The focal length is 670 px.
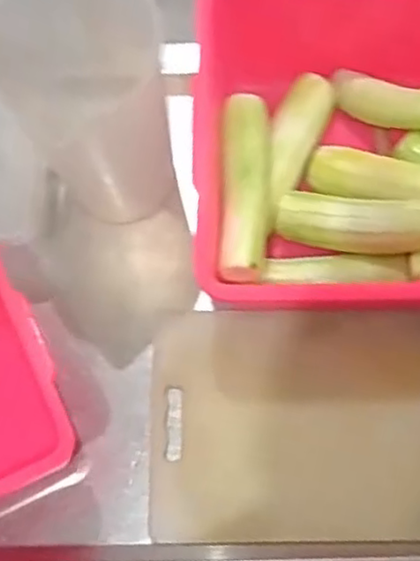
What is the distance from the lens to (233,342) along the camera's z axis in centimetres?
67.7

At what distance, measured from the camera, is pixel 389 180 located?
66.6 centimetres

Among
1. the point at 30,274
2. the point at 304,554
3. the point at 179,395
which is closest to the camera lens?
the point at 304,554

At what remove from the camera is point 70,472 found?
0.65m

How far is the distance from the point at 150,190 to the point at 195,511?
34.1cm

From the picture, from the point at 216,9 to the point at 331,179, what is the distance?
0.19 m

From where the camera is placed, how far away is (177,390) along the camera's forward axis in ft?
2.17

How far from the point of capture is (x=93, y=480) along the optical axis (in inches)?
25.26

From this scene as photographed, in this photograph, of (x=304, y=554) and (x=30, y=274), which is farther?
(x=30, y=274)

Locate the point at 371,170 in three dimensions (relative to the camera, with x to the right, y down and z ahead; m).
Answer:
(0.161, -0.106, 0.674)

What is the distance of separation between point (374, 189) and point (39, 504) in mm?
457

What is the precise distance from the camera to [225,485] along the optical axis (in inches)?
24.61

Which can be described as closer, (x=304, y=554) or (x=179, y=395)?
(x=304, y=554)

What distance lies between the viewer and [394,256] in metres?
0.63

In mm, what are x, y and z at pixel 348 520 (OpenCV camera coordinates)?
(131, 228, 602)

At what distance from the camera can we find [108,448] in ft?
2.15

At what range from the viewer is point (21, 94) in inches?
26.57

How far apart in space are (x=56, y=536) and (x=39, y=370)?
0.17m

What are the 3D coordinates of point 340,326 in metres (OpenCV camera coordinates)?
(0.133, 0.048, 0.671)

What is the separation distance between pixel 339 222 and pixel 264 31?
0.21 metres

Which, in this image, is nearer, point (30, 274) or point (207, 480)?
point (207, 480)

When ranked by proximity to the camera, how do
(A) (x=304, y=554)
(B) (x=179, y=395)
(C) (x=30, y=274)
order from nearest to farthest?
(A) (x=304, y=554), (B) (x=179, y=395), (C) (x=30, y=274)

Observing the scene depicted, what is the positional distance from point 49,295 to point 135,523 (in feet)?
0.84
